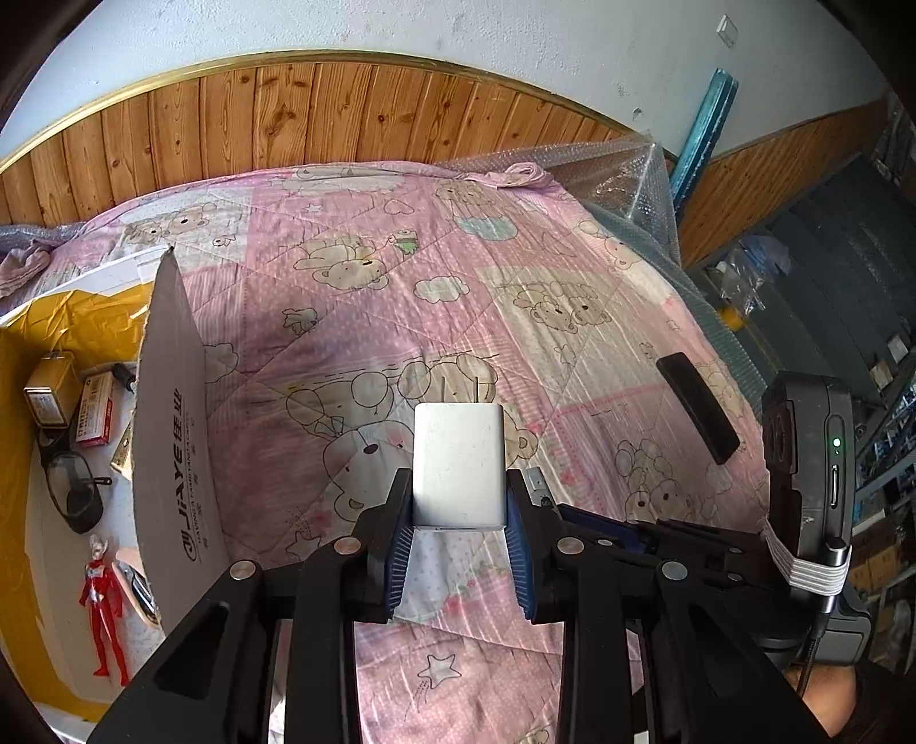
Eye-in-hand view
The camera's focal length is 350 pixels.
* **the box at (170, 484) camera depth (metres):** 0.132
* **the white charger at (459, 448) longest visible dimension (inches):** 1.6
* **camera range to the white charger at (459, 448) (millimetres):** 111
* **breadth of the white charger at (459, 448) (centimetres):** 2.9
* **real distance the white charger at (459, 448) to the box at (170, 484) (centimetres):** 15.4
